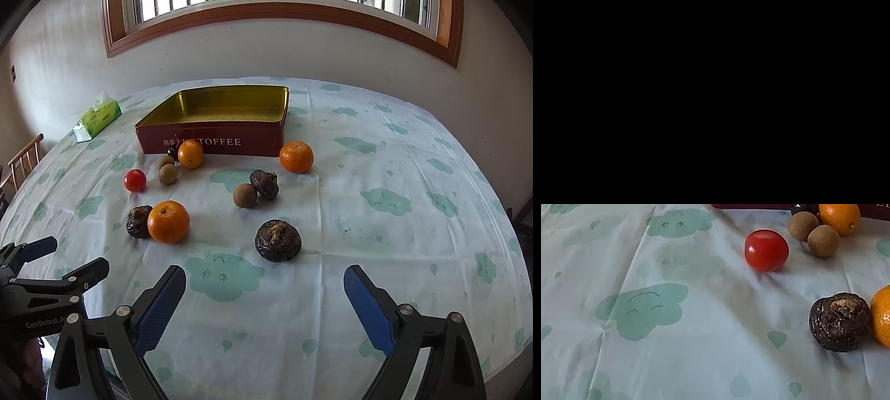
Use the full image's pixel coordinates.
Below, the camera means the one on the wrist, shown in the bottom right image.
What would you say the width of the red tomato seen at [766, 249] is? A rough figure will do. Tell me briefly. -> To grasp the red tomato seen at [766, 249], the gripper must open about 3 centimetres.
